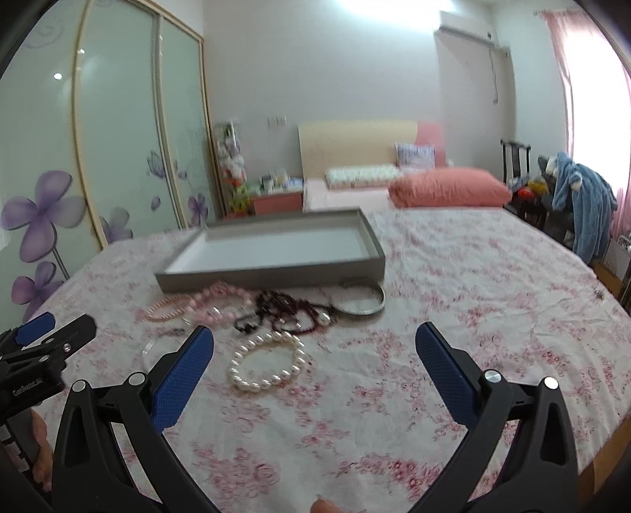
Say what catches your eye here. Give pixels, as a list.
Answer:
- pearl bracelet [268, 361]

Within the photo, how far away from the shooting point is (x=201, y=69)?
168.2cm

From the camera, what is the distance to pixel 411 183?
3.990 feet

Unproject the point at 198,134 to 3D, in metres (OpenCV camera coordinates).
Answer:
(-1.058, -1.105, 1.838)

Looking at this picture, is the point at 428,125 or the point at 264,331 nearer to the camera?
the point at 264,331

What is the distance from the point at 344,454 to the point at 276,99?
8.169ft

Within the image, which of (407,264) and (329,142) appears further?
(329,142)

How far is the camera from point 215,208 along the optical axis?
7.291ft

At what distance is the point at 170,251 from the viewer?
0.46 meters

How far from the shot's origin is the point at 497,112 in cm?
191.1

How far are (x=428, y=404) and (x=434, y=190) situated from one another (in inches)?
48.43

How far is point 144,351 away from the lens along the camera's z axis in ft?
0.69

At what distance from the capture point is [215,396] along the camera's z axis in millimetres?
169

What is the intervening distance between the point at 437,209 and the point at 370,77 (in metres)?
2.12

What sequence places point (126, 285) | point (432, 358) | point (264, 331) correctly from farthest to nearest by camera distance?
point (126, 285) → point (264, 331) → point (432, 358)

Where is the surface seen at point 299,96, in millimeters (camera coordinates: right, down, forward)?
(-144, -1517, 1957)

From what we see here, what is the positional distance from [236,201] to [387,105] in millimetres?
1758

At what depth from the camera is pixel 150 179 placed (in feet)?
4.04
